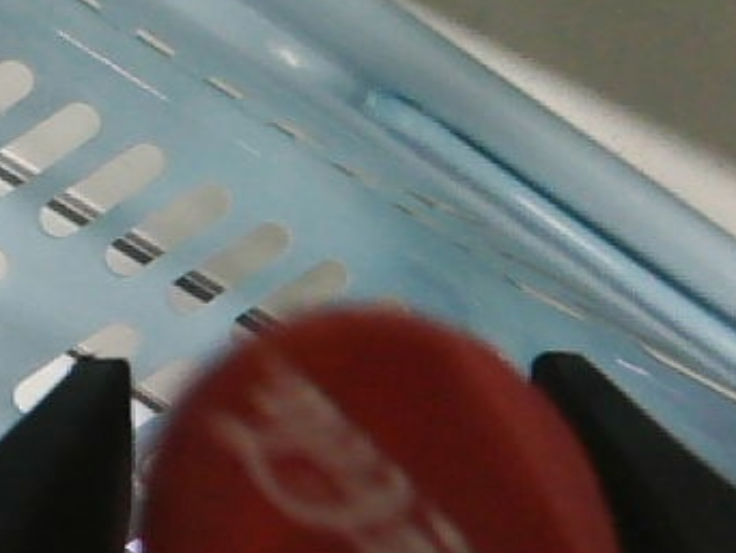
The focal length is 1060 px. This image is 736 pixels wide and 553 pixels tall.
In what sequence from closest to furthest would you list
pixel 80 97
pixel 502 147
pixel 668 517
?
pixel 668 517 < pixel 502 147 < pixel 80 97

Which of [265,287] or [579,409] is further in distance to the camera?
[265,287]

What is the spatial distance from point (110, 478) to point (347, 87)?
47 millimetres

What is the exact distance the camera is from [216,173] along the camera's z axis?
258 millimetres

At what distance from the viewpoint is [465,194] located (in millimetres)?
126

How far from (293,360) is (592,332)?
0.185 m

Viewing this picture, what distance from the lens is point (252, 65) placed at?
0.231 metres

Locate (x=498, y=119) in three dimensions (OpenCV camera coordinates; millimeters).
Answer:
(14, -17, 111)

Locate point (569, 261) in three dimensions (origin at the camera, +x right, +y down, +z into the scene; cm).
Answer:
(2.3, -0.2, 12.5)

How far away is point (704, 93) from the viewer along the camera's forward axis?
10.76 inches

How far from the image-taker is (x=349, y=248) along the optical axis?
0.868ft

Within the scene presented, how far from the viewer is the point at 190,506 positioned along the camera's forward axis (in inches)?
3.21

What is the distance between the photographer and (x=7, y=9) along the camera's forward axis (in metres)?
0.245

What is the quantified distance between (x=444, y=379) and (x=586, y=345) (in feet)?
0.600

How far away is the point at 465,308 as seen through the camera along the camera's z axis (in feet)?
0.881

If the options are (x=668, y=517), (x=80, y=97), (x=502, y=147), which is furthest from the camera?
(x=80, y=97)

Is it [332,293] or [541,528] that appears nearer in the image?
[541,528]

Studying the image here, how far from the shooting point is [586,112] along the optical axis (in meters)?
0.273

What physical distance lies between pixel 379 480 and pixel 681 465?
30 millimetres

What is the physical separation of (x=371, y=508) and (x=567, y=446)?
2.2 centimetres

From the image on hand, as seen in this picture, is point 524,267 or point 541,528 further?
point 524,267

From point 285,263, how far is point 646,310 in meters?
0.145

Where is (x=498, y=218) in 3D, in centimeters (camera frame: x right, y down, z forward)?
(1.5, -0.7, 12.4)
